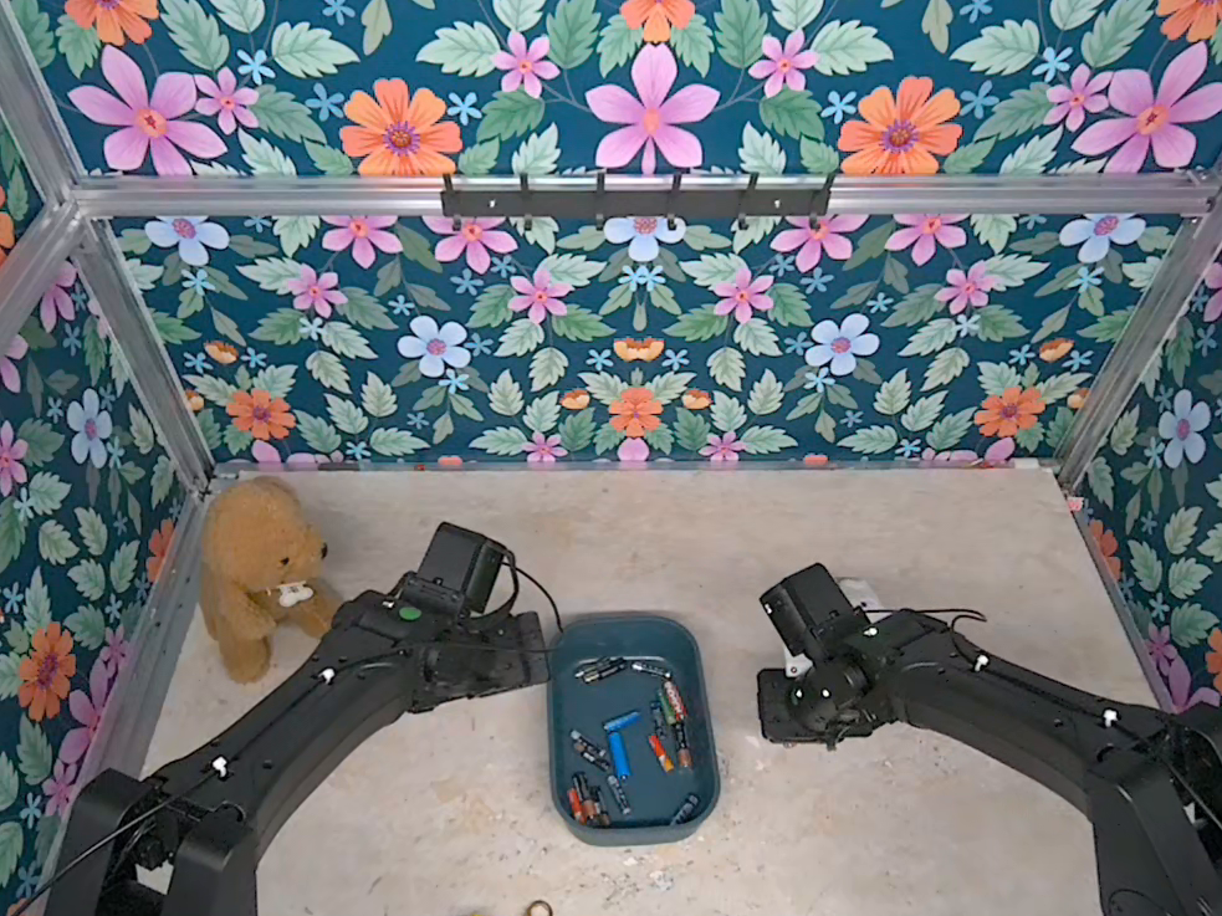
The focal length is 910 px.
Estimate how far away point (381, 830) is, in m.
0.918
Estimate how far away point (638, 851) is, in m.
0.898
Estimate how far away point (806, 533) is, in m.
1.166
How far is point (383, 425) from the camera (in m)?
1.210
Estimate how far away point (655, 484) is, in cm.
122.3
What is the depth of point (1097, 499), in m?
1.217
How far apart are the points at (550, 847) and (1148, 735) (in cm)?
56.4
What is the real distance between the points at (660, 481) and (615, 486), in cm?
6.1
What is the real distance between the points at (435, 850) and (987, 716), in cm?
55.4
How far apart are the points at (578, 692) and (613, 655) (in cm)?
6.3
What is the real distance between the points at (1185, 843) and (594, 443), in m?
0.876
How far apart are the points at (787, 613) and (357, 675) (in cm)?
37.0
